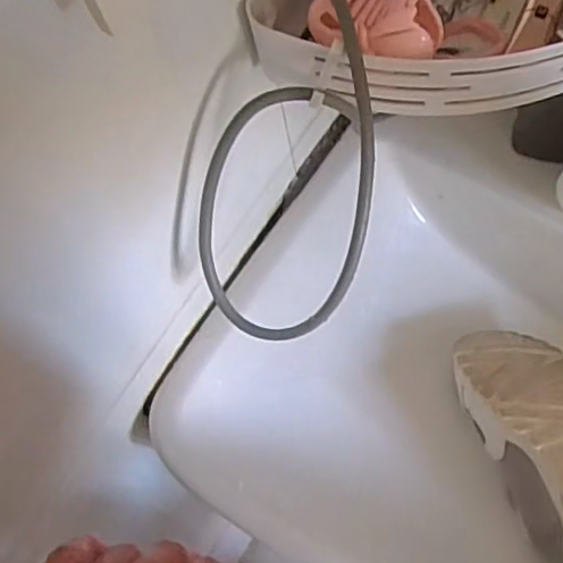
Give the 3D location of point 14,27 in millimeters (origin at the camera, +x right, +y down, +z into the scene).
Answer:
(-101, -97, 270)

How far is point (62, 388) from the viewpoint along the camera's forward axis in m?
0.483

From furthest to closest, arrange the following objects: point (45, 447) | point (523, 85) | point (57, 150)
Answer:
point (45, 447) > point (523, 85) > point (57, 150)

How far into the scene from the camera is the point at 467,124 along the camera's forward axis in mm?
583

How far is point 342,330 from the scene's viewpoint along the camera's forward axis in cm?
63.1

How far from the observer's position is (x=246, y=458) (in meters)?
0.584

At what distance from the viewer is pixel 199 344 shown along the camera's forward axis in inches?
22.39

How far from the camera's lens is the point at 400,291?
0.642m

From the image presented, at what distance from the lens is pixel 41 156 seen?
0.325m

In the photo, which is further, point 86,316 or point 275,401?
point 275,401

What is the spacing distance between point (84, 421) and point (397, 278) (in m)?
0.302

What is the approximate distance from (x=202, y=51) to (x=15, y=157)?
0.128 metres

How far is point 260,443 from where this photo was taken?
0.591m

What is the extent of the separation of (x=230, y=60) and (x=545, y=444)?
392mm

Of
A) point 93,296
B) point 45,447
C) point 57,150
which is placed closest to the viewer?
point 57,150

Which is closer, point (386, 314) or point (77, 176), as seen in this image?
point (77, 176)

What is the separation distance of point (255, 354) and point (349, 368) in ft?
0.304

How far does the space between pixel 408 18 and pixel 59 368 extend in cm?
31.0

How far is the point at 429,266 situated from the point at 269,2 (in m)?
0.317

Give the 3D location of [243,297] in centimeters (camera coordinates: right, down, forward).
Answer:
(-3.1, 1.4, 56.9)

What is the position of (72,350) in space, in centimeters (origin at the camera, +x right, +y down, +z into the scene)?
(-13.6, 4.5, 46.2)

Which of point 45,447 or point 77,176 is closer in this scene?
point 77,176

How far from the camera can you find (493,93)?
0.395 meters
